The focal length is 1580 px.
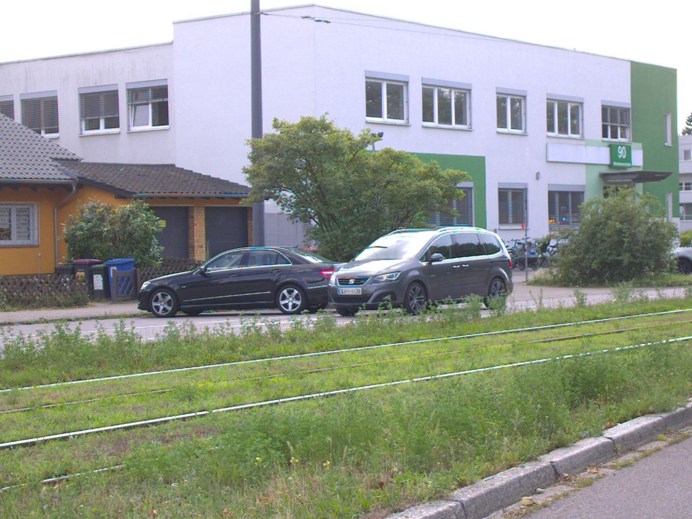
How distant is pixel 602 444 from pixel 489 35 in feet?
173

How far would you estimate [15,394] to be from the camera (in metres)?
14.9

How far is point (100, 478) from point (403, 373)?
7221 millimetres

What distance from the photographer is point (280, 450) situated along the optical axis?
9267 mm

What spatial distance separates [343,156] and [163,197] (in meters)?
10.5

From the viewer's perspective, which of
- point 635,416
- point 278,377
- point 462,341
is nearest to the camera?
point 635,416

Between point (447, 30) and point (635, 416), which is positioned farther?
point (447, 30)

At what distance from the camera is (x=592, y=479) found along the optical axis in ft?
30.1

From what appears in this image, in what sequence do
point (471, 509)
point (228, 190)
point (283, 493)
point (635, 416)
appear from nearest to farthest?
point (471, 509) < point (283, 493) < point (635, 416) < point (228, 190)

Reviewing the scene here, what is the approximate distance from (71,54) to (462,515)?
5469 centimetres

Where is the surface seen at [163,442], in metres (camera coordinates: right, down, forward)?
(-1.32, 1.32, 11.40)

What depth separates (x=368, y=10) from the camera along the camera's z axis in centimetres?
5484

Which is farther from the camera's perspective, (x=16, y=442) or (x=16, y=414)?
(x=16, y=414)

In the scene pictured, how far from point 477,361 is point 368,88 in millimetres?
37596

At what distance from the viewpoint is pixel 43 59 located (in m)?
61.3

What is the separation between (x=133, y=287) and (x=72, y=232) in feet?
29.8

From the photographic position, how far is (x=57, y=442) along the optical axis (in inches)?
445

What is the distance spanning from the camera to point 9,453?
1094 centimetres

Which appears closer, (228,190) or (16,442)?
(16,442)

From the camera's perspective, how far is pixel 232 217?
4961 centimetres

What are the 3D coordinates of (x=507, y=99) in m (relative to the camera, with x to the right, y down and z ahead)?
(6.40, -6.30, 62.58)

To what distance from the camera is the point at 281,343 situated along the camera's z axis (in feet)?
65.1

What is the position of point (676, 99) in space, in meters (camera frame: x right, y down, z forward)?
(15.72, -7.56, 75.02)
